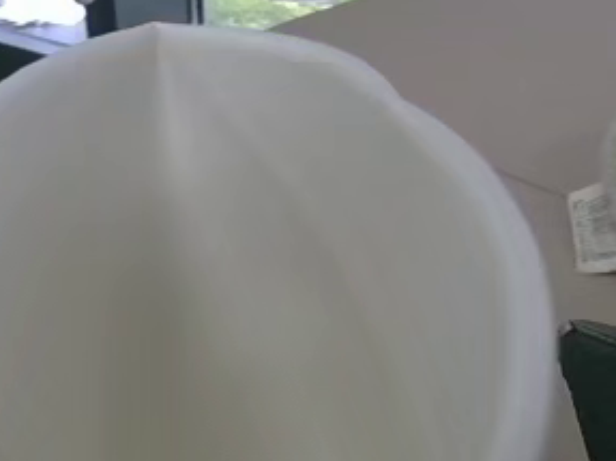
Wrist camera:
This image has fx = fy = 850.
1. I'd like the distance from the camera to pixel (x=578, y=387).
It's roughly 9.4 cm from the lens.
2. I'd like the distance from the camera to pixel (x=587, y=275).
It's roughly 19.7 cm from the lens.
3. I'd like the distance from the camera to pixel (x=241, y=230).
It's roughly 9.5 cm from the lens.
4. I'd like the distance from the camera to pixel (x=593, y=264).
It's roughly 19.8 cm from the lens.
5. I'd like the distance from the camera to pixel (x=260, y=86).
It's roughly 8.4 cm from the lens.
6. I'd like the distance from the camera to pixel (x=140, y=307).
It's roughly 9.8 cm from the lens.
